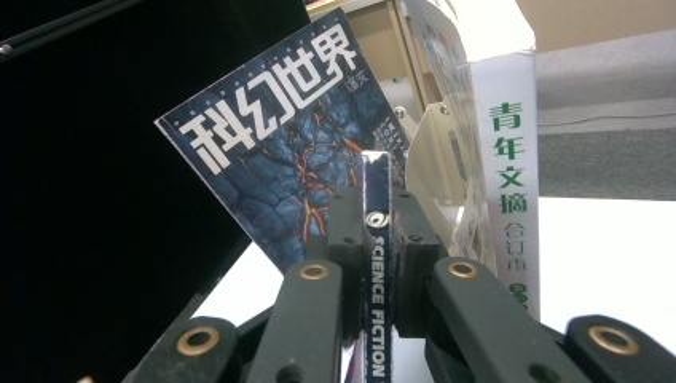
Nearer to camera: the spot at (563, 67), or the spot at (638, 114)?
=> spot at (638, 114)
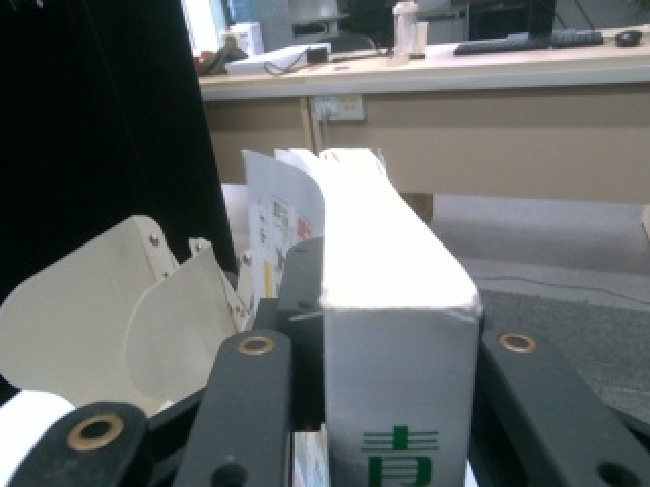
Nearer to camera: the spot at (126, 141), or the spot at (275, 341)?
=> spot at (275, 341)
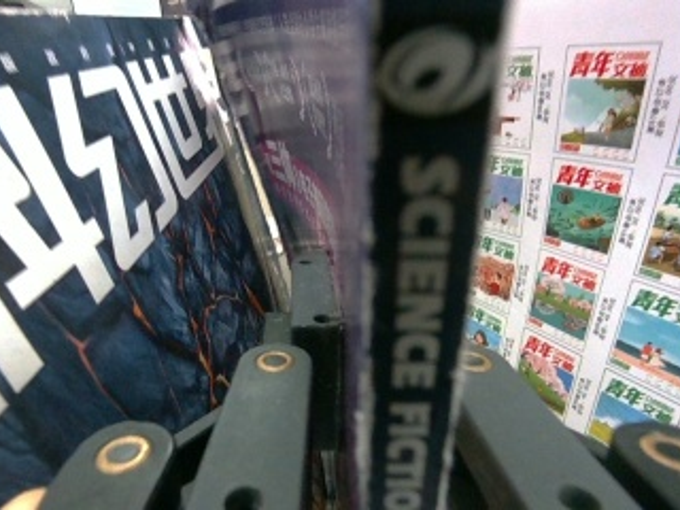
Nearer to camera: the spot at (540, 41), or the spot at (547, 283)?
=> spot at (540, 41)
